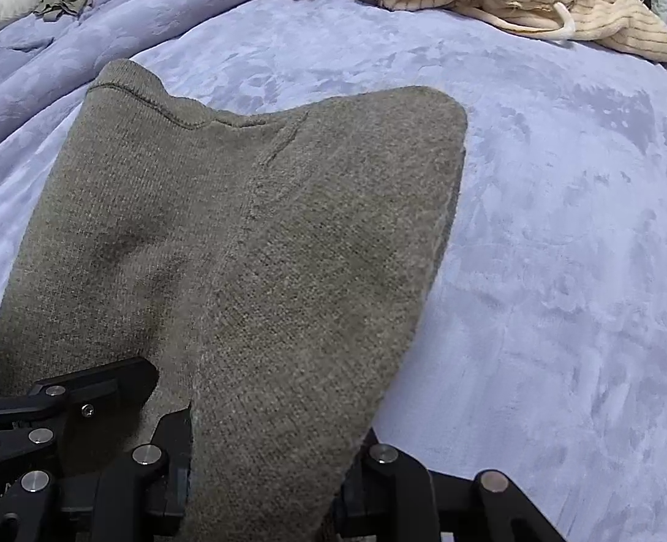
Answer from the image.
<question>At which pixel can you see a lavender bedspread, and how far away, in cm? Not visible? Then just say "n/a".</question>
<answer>(579, 269), 22.8 centimetres</answer>
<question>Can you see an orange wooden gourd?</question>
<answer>No</answer>
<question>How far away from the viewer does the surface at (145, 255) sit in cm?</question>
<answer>14.9 centimetres</answer>
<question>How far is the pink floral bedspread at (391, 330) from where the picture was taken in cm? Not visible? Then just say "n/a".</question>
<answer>n/a</answer>
